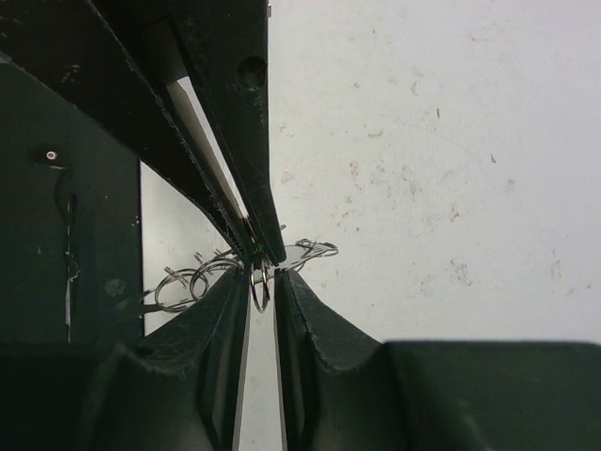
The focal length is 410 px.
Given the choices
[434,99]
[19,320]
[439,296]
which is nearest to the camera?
[19,320]

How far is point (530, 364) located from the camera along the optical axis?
0.109 ft

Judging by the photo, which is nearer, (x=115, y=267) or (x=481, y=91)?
(x=115, y=267)

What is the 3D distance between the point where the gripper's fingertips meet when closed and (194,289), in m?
0.244

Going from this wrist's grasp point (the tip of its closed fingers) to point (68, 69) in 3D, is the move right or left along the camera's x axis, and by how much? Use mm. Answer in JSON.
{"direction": "left", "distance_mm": 32}

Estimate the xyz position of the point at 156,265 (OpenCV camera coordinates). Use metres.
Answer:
(-0.134, 0.037, 0.370)

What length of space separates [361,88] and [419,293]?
0.787ft

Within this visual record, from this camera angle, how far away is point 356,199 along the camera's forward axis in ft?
1.475

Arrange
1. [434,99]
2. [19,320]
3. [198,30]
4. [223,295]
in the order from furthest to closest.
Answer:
[434,99] → [19,320] → [223,295] → [198,30]

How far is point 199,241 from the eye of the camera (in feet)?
1.270

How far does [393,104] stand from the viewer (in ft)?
1.590

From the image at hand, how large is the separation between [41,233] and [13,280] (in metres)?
0.045

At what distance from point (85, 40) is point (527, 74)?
0.619m

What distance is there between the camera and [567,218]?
21.67 inches

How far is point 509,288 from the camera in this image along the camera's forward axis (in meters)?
0.502

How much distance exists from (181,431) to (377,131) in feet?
1.476

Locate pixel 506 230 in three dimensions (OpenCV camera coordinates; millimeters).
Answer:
(249, 6, 513)

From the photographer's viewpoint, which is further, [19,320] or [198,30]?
[19,320]

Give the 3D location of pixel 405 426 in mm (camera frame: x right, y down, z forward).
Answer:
(8, 15, 31)

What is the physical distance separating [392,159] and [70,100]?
1.380 feet

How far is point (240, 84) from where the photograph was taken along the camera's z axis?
3.91 inches

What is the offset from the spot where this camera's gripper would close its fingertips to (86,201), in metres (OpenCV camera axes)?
(-0.179, -0.040, 0.206)

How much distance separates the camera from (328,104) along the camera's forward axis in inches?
17.90

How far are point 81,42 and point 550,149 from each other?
0.612m

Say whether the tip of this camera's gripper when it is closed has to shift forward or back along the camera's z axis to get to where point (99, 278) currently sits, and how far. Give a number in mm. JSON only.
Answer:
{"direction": "forward", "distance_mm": 202}

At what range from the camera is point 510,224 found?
0.517 m
